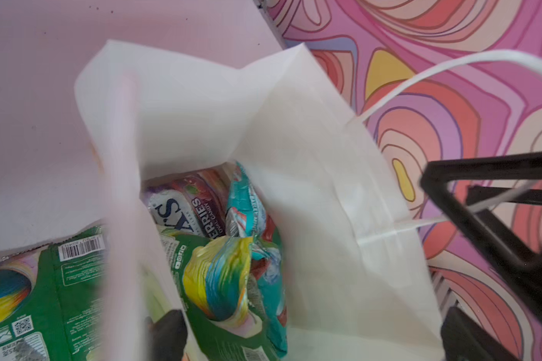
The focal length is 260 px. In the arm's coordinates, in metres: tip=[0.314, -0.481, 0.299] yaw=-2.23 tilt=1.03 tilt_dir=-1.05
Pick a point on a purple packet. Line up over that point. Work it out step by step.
Purple packet: at (185, 207)
Spot straight below the gripper: (219, 322)
Error right in the image ≈ -0.030 m
Error up in the image ≈ 0.097 m
Image right, in the arm's axes = (cos(yaw), sin(yaw)) = (cos(-2.23), sin(-2.23)) = (-0.612, -0.790)
Image up, in the arm's axes = (-sin(yaw), cos(yaw)) = (0.790, -0.612)
Move = error right × image right + error up × image up = -0.030 × (-0.612, -0.790) + 0.097 × (0.790, -0.612) = (0.095, -0.036) m
New position = tip + move = (0.314, -0.481) + (0.095, -0.036) = (0.409, -0.517) m
Distance to move = √(0.095² + (-0.036)²) = 0.102 m
Lined up before the move (within 0.02 m)? 0.102 ≥ 0.02, so no
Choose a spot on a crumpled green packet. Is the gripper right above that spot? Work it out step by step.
Crumpled green packet: at (226, 295)
Spot straight below the gripper: (219, 322)
Error right in the image ≈ -0.002 m
Error up in the image ≈ 0.016 m
Image right, in the arm's axes = (cos(yaw), sin(yaw)) = (cos(-2.23), sin(-2.23)) = (-0.612, -0.790)
Image up, in the arm's axes = (-sin(yaw), cos(yaw)) = (0.790, -0.612)
Move = error right × image right + error up × image up = -0.002 × (-0.612, -0.790) + 0.016 × (0.790, -0.612) = (0.014, -0.008) m
New position = tip + move = (0.314, -0.481) + (0.014, -0.008) = (0.328, -0.489) m
Distance to move = √(0.014² + (-0.008)²) = 0.016 m
Lined up (within 0.02 m)? 0.016 < 0.02, so yes
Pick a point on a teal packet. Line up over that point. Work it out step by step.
Teal packet: at (246, 207)
Spot straight below the gripper: (219, 322)
Error right in the image ≈ 0.021 m
Error up in the image ≈ 0.094 m
Image right, in the arm's axes = (cos(yaw), sin(yaw)) = (cos(-2.23), sin(-2.23)) = (-0.612, -0.790)
Image up, in the arm's axes = (-sin(yaw), cos(yaw)) = (0.790, -0.612)
Move = error right × image right + error up × image up = 0.021 × (-0.612, -0.790) + 0.094 × (0.790, -0.612) = (0.061, -0.074) m
New position = tip + move = (0.314, -0.481) + (0.061, -0.074) = (0.375, -0.555) m
Distance to move = √(0.061² + (-0.074)²) = 0.096 m
Lined up before the move (within 0.02 m)? 0.096 ≥ 0.02, so no
